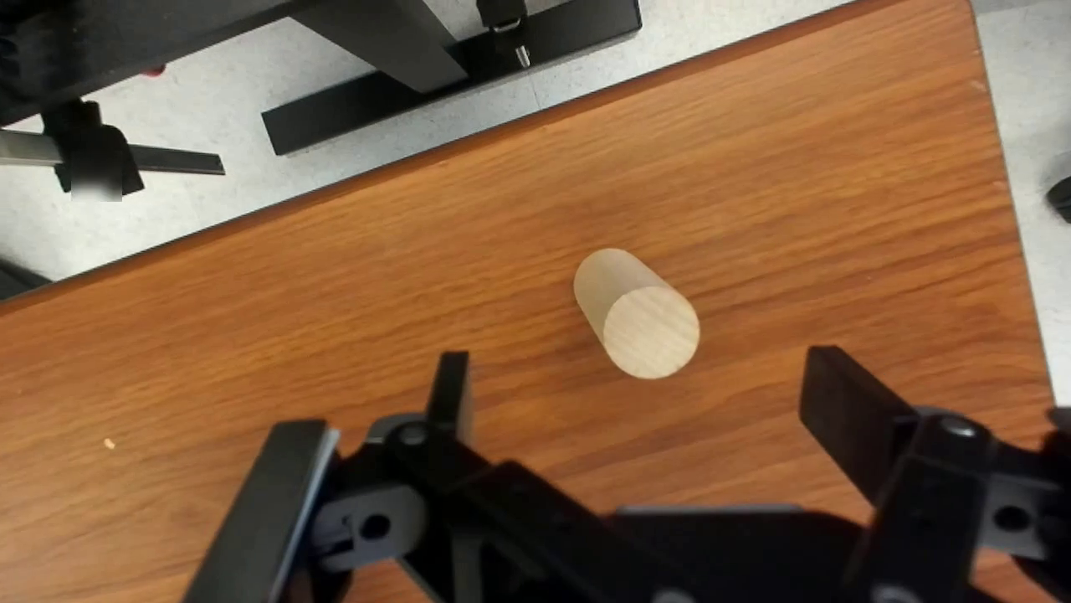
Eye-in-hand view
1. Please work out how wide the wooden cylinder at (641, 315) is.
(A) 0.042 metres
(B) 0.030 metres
B
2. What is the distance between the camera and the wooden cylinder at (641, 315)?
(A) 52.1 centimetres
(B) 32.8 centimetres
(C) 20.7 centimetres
C
